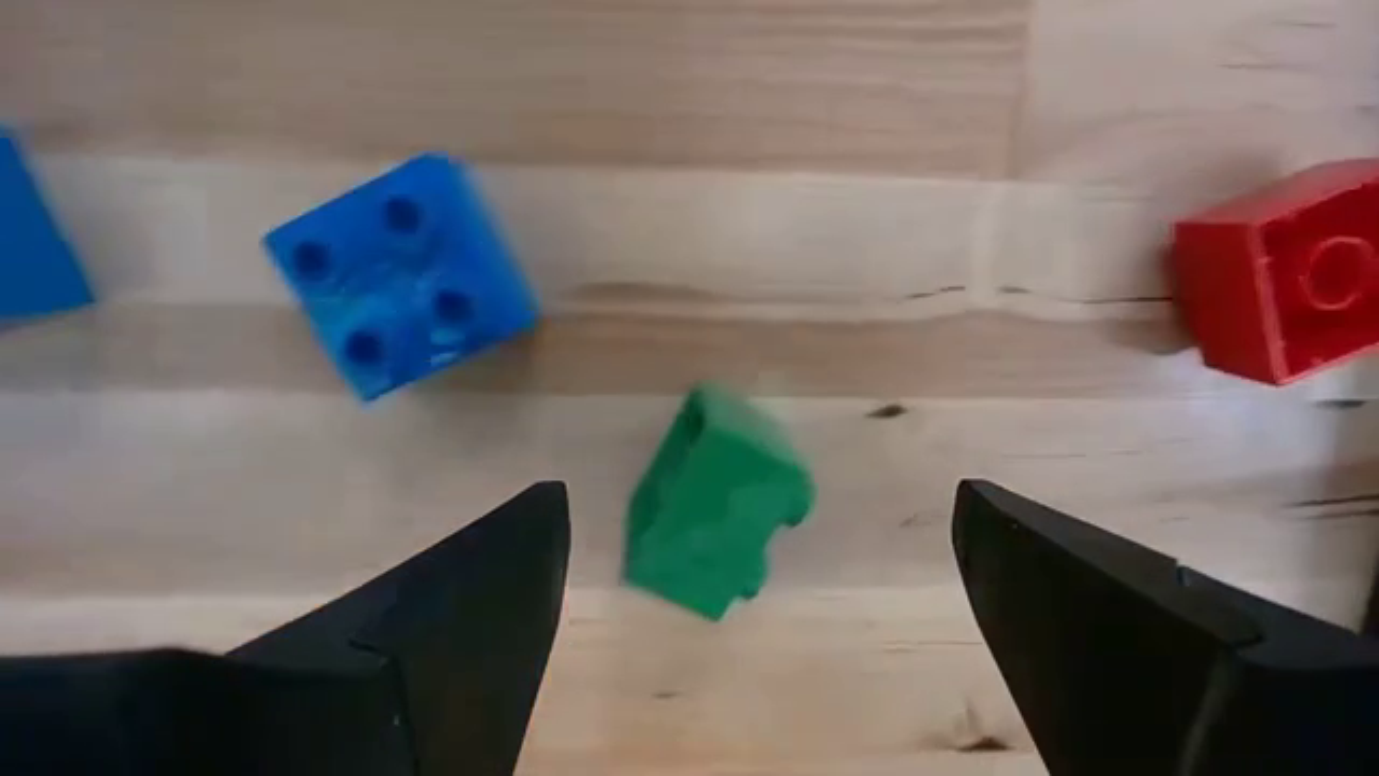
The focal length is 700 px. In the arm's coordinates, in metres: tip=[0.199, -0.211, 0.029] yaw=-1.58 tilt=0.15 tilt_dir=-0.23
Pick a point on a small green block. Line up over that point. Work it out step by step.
Small green block: at (716, 501)
Spot straight below the gripper: (764, 491)
Gap right in the image: about -0.008 m
Gap up in the image: about -0.001 m
Image right, in the arm's axes = (cos(yaw), sin(yaw)) = (cos(-1.58), sin(-1.58)) = (-0.009, -1.000)
Image up, in the arm's axes = (-sin(yaw), cos(yaw)) = (1.000, -0.009)
Move = gap right * image right + gap up * image up = -0.008 * (-0.009, -1.000) + (-0.001) * (1.000, -0.009) = (-0.001, 0.008) m
New position = tip + move = (0.199, -0.211) + (-0.001, 0.008) = (0.198, -0.203) m
Distance to move = sqrt((-0.001)^2 + 0.008^2) = 0.008 m
Lined up already (within 0.02 m)? 0.008 < 0.02, so yes
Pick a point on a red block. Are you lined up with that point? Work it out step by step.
Red block: at (1283, 268)
Spot straight below the gripper: (764, 491)
Gap right in the image: about 0.098 m
Gap up in the image: about 0.036 m
Image right, in the arm's axes = (cos(yaw), sin(yaw)) = (cos(-1.58), sin(-1.58)) = (-0.009, -1.000)
Image up, in the arm's axes = (-sin(yaw), cos(yaw)) = (1.000, -0.009)
Move = gap right * image right + gap up * image up = 0.098 * (-0.009, -1.000) + 0.036 * (1.000, -0.009) = (0.035, -0.098) m
New position = tip + move = (0.199, -0.211) + (0.035, -0.098) = (0.234, -0.309) m
Distance to move = sqrt(0.035^2 + (-0.098)^2) = 0.104 m
Lined up (within 0.02 m)? 0.104 >= 0.02, so no
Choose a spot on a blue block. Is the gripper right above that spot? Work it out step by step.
Blue block: at (404, 274)
Spot straight below the gripper: (764, 491)
Gap right in the image: about -0.059 m
Gap up in the image: about 0.035 m
Image right, in the arm's axes = (cos(yaw), sin(yaw)) = (cos(-1.58), sin(-1.58)) = (-0.009, -1.000)
Image up, in the arm's axes = (-sin(yaw), cos(yaw)) = (1.000, -0.009)
Move = gap right * image right + gap up * image up = -0.059 * (-0.009, -1.000) + 0.035 * (1.000, -0.009) = (0.036, 0.059) m
New position = tip + move = (0.199, -0.211) + (0.036, 0.059) = (0.235, -0.152) m
Distance to move = sqrt(0.036^2 + 0.059^2) = 0.069 m
Lined up (within 0.02 m)? 0.069 >= 0.02, so no
